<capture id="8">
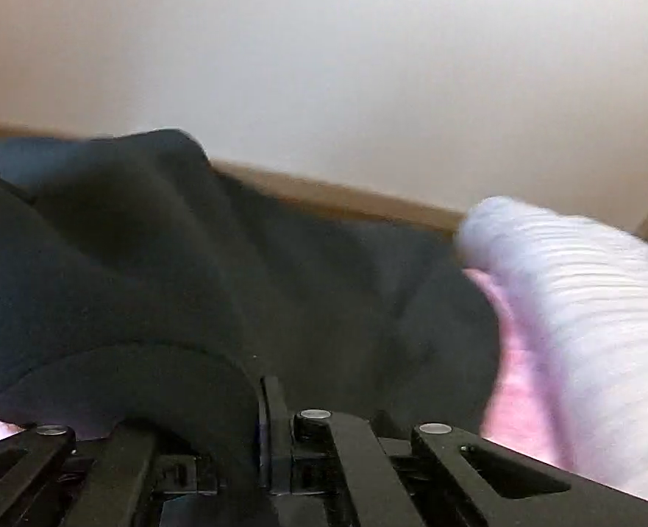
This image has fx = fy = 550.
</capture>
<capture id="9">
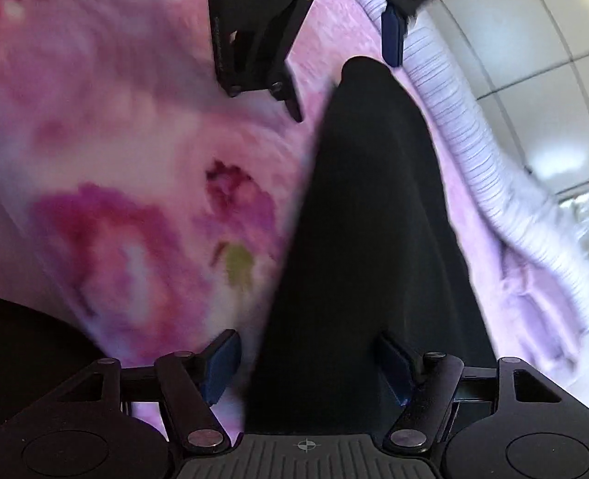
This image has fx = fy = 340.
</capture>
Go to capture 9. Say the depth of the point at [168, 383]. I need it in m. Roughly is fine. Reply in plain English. The z-distance from the camera to the point at [168, 383] is 0.07 m.
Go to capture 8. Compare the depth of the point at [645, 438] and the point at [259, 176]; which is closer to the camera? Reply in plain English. Of the point at [259, 176] and the point at [645, 438], the one nearer the lens is the point at [645, 438].
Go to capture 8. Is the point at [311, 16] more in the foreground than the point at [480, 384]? no
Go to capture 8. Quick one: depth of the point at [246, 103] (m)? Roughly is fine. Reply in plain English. From where the picture was taken, the point at [246, 103] is about 1.30 m away.
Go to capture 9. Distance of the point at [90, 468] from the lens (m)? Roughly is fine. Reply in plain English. The point at [90, 468] sits 0.04 m from the camera.
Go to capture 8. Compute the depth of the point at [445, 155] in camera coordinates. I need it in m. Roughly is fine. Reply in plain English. The point at [445, 155] has a depth from the camera of 1.49 m.
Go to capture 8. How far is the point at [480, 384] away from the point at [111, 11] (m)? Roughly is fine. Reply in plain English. The real-world distance between the point at [480, 384] and the point at [111, 11] is approximately 1.07 m.
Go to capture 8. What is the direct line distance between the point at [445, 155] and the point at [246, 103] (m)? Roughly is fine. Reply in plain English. The direct distance between the point at [445, 155] and the point at [246, 103] works out to 0.58 m.
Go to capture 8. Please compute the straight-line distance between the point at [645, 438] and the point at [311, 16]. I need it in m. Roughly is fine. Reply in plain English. Taking depth into account, the point at [645, 438] and the point at [311, 16] are 1.07 m apart.
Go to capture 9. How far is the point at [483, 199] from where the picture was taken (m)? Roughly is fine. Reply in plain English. Looking through the camera, the point at [483, 199] is about 0.76 m away.
